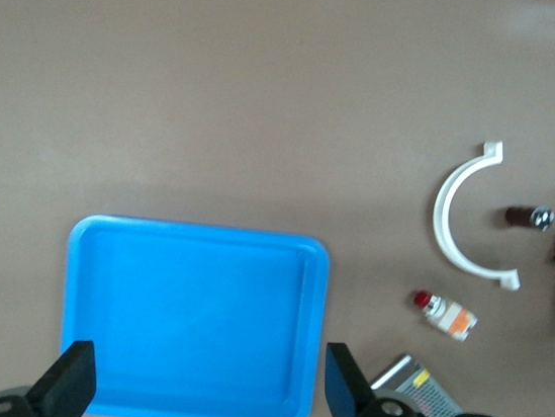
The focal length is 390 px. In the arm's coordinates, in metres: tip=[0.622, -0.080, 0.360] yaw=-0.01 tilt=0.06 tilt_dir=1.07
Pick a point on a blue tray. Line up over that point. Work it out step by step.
Blue tray: pixel (201, 317)
Where the gripper would land: (219, 253)
Gap right in the picture ~ -0.026 m
Gap up in the picture ~ -0.086 m
Picture right, in the arm's axes = (cos(yaw), sin(yaw)) = (cos(-0.01), sin(-0.01)) = (1.000, -0.010)
Picture up, in the arm's axes = (-sin(yaw), cos(yaw)) = (0.010, 1.000)
Move = gap right * picture right + gap up * picture up = -0.026 * (1.000, -0.010) + (-0.086) * (0.010, 1.000) = (-0.027, -0.086) m
New position = tip + move = (0.622, -0.080) + (-0.027, -0.086) = (0.595, -0.166) m
Distance to move = sqrt((-0.027)**2 + (-0.086)**2) = 0.090 m
Lined up already (within 0.02 m)? 0.090 >= 0.02, so no
